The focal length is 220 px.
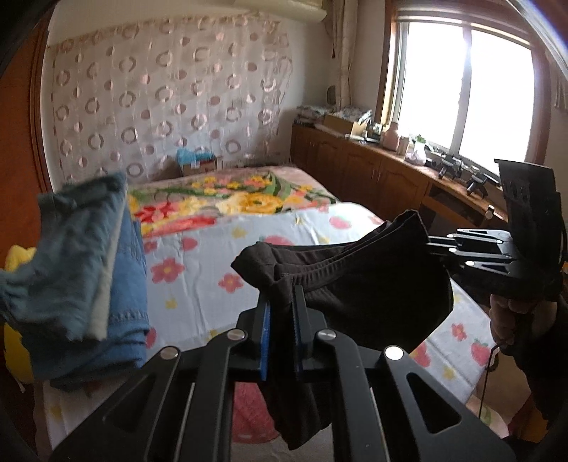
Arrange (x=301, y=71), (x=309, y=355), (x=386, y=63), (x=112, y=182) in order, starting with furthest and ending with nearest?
(x=301, y=71), (x=386, y=63), (x=112, y=182), (x=309, y=355)

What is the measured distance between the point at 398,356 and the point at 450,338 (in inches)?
11.25

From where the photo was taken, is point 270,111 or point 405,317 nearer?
point 405,317

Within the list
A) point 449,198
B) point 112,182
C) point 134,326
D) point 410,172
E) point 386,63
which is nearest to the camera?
point 134,326

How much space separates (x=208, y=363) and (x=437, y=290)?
0.682ft

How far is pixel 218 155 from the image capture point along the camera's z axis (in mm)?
1840

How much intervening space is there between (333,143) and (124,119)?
5.759 feet

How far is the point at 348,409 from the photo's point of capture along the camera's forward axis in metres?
0.042

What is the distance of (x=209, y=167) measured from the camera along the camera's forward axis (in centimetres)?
165.5

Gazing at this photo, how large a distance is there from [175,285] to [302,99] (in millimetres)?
2225

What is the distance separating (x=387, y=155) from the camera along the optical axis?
1.303 metres

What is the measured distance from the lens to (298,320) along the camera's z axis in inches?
3.40

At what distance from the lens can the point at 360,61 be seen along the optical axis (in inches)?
58.20

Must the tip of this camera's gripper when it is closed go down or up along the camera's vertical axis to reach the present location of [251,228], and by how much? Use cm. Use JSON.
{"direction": "up", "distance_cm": 4.9}

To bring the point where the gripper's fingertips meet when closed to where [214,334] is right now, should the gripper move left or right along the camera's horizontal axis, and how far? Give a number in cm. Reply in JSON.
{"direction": "left", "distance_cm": 7.7}

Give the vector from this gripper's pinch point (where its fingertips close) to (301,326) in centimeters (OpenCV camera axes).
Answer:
(0.8, 0.2, -4.8)

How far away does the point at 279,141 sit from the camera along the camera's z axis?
6.702ft

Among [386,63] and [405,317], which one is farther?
[386,63]

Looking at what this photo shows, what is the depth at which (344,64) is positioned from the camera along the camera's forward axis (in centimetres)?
152.1

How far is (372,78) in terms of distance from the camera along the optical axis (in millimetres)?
1482

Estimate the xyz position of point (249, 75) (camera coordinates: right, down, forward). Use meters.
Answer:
(-0.289, -1.408, 1.518)

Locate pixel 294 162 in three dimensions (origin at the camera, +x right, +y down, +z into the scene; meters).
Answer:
(0.126, -0.769, 2.186)

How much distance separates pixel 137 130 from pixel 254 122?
1.044 m

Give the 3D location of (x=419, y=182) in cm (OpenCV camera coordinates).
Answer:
(83.8, -32.7, 111.7)

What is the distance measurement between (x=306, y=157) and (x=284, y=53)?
43.12 inches

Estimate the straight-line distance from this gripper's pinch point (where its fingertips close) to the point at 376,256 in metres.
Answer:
0.099

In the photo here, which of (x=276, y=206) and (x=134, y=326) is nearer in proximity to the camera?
(x=134, y=326)
